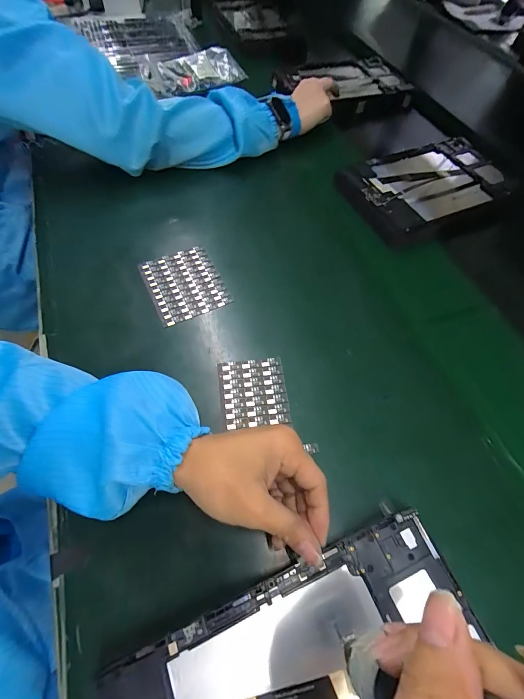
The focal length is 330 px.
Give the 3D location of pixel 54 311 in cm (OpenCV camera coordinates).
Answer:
(-23.2, -4.2, 37.3)

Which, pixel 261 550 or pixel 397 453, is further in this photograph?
pixel 397 453

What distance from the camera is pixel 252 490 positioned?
0.217 m

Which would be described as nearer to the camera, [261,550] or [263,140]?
[261,550]

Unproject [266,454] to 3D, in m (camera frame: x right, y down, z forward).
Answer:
(0.003, 0.070, 0.223)

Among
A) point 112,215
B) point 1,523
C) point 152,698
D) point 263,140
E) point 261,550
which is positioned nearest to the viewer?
point 152,698

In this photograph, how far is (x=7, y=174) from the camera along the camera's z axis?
0.549m

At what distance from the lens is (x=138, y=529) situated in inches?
10.74

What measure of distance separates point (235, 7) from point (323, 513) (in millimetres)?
1247

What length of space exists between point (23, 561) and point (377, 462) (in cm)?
34.3

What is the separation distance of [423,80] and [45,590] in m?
1.578

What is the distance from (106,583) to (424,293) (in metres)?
0.441

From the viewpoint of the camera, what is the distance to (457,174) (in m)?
0.512

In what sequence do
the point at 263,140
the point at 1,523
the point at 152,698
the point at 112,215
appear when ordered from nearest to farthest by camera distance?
the point at 152,698 < the point at 1,523 < the point at 112,215 < the point at 263,140

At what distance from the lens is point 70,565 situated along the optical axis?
0.843 feet

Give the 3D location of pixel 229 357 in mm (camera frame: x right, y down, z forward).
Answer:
(-34, 8, 348)

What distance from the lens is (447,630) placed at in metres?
0.117

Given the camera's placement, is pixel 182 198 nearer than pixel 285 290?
No

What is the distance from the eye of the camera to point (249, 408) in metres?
0.321

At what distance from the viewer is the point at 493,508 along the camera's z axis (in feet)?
0.938

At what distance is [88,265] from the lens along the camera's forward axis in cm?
42.4

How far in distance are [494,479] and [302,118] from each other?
0.584 m

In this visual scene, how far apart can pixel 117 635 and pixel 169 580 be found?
0.044m
